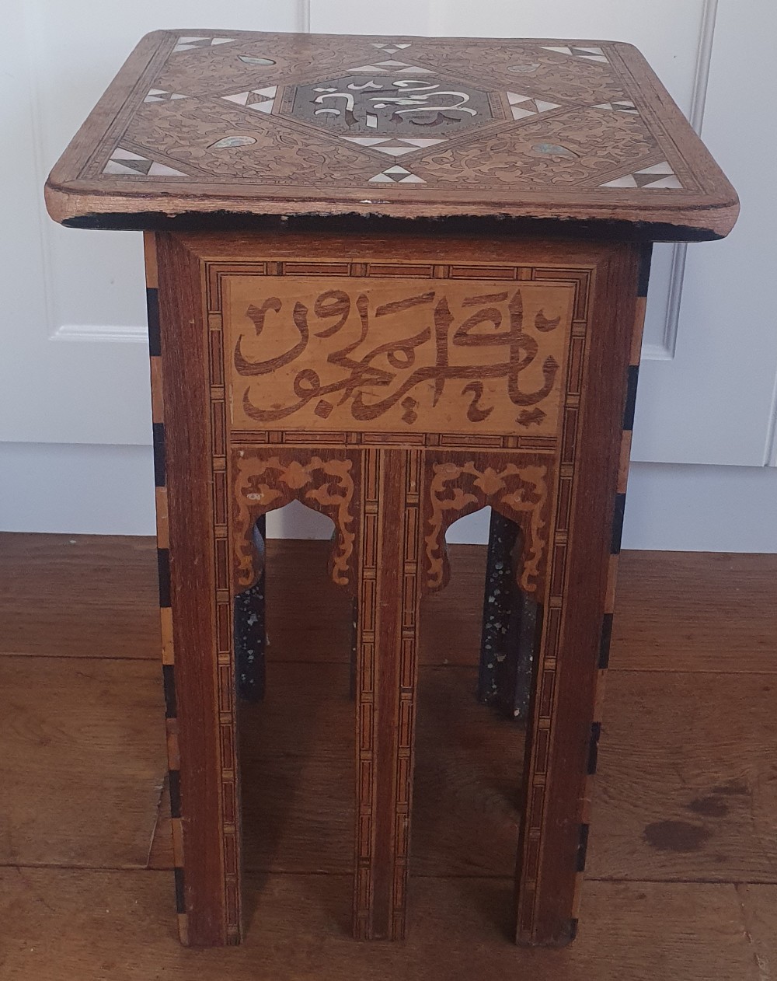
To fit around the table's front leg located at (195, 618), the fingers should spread 3.5 cm.
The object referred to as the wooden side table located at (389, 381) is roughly 47.4 cm long.
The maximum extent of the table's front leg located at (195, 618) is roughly 38.9 cm.
